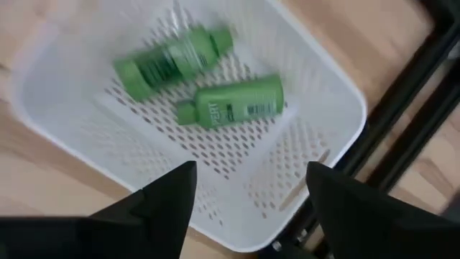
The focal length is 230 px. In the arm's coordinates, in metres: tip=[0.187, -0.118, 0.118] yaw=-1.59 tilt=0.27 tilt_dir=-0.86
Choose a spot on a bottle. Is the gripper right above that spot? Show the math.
Bottle: at (227, 104)
Where the gripper would land: (217, 130)
Error right in the image ≈ 0.009 m
Error up in the image ≈ 0.024 m
Image right, in the arm's axes = (cos(yaw), sin(yaw)) = (cos(-1.59), sin(-1.59)) = (-0.019, -1.000)
Image up, in the arm's axes = (-sin(yaw), cos(yaw)) = (1.000, -0.019)
Move = error right × image right + error up × image up = 0.009 × (-0.019, -1.000) + 0.024 × (1.000, -0.019) = (0.024, -0.009) m
Goal = tip + move = (0.187, -0.118) + (0.024, -0.009) = (0.211, -0.127) m
Length of the move = √(0.024² + (-0.009)²) = 0.026 m
Lined up (within 0.02 m)? 0.026 ≥ 0.02, so no
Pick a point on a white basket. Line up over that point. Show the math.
White basket: at (122, 134)
Where the gripper would land: (217, 130)
Error right in the image ≈ -0.081 m
Error up in the image ≈ 0.000 m
Image right, in the arm's axes = (cos(yaw), sin(yaw)) = (cos(-1.59), sin(-1.59)) = (-0.019, -1.000)
Image up, in the arm's axes = (-sin(yaw), cos(yaw)) = (1.000, -0.019)
Move = error right × image right + error up × image up = -0.081 × (-0.019, -1.000) + 0.000 × (1.000, -0.019) = (0.002, 0.081) m
Goal = tip + move = (0.187, -0.118) + (0.002, 0.081) = (0.189, -0.037) m
Length of the move = √(0.002² + 0.081²) = 0.081 m
Lined up before the move (within 0.02 m)? 0.081 ≥ 0.02, so no
